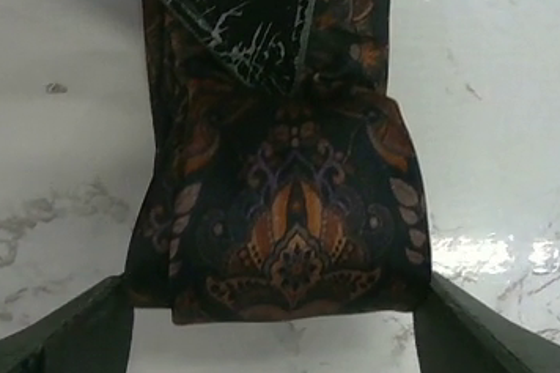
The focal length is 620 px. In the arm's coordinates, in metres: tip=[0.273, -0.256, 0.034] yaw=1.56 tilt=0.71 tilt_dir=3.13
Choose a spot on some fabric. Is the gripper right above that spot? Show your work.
Fabric: at (285, 208)
Spot straight below the gripper: (271, 289)
Error right in the picture ≈ 0.004 m
Error up in the picture ≈ 0.024 m
Picture right, in the arm's axes = (cos(yaw), sin(yaw)) = (cos(1.56), sin(1.56)) = (0.011, 1.000)
Picture up, in the arm's axes = (-sin(yaw), cos(yaw)) = (-1.000, 0.011)
Move = error right × picture right + error up × picture up = 0.004 × (0.011, 1.000) + 0.024 × (-1.000, 0.011) = (-0.024, 0.004) m
Target = tip + move = (0.273, -0.256) + (-0.024, 0.004) = (0.249, -0.252) m
Distance to move = √((-0.024)² + 0.004²) = 0.024 m
Lined up (within 0.02 m)? 0.024 ≥ 0.02, so no
